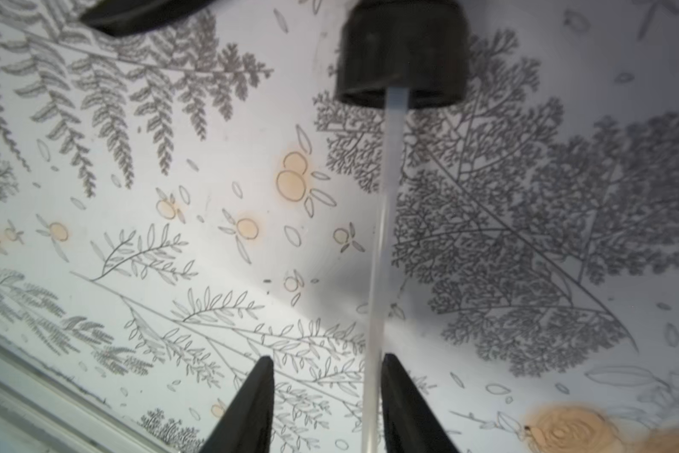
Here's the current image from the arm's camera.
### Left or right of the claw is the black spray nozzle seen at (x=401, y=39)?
right

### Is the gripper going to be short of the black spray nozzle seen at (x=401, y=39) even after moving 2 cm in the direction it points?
no

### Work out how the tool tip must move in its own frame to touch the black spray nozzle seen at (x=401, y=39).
1.6 cm to the right / 9.1 cm up / 0.9 cm forward

